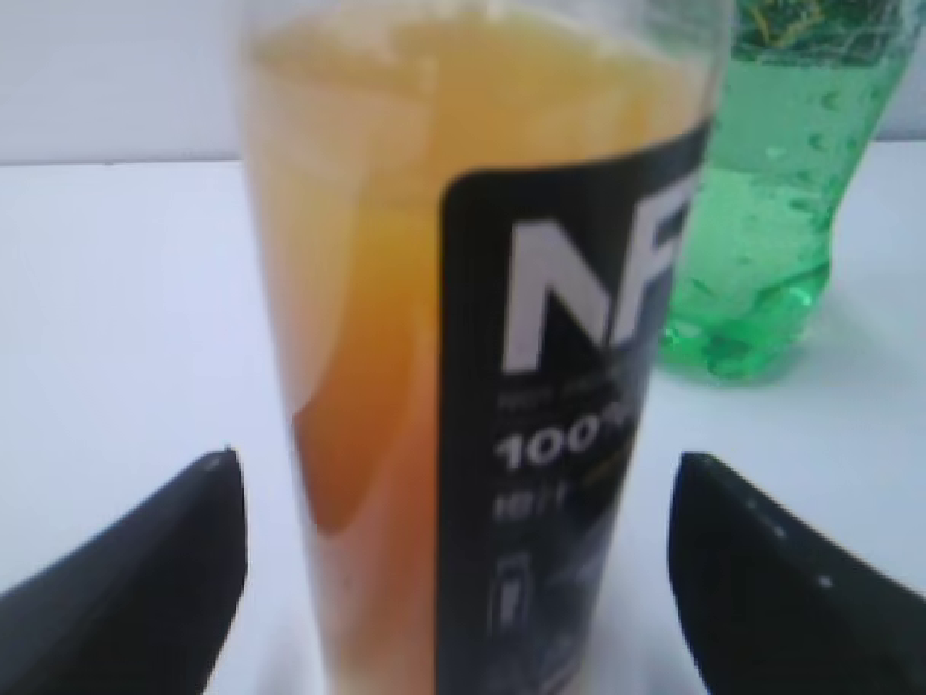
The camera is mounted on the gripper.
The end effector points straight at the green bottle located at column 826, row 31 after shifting 7.7 cm to the right and 7.1 cm up.
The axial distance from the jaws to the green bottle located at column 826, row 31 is 6.6 cm.
